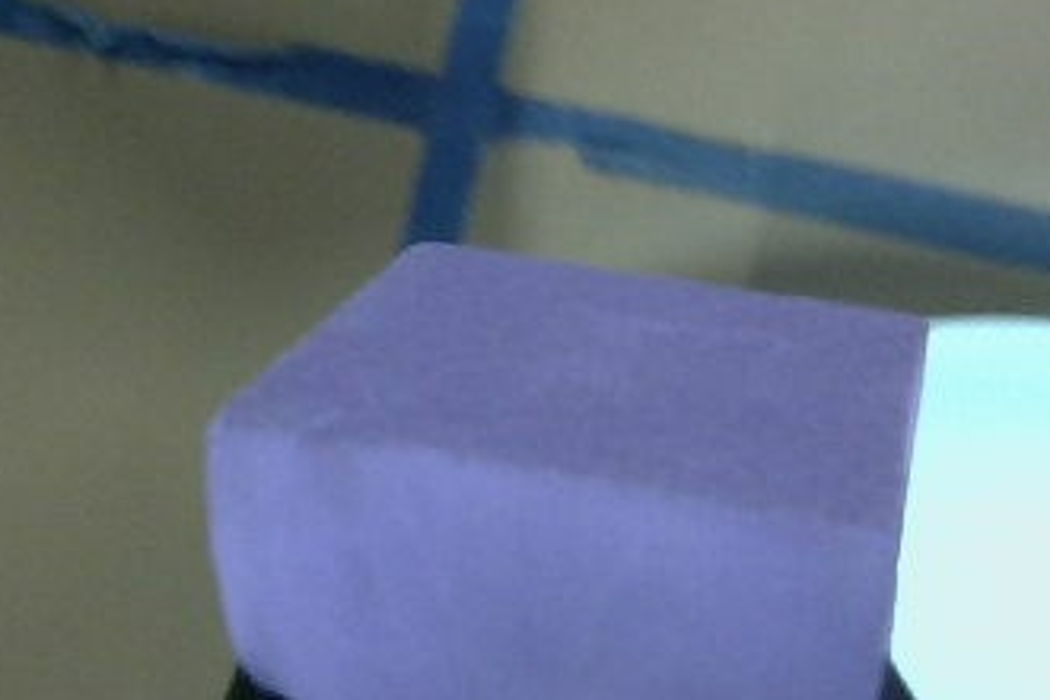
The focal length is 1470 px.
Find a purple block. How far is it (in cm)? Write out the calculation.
Pixel: (558, 520)
Endpoints: (221, 569), (884, 649)
Span in pixels = sqrt((884 - 221)^2 + (649 - 569)^2) = 668 px
Actual span ≈ 5.7 cm
Distance = focal length * actual span / span in pixels = 1470 * 5.7 / 668 = 12.5 cm
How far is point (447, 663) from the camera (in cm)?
12.8
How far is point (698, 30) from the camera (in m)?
0.24
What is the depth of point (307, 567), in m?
0.13
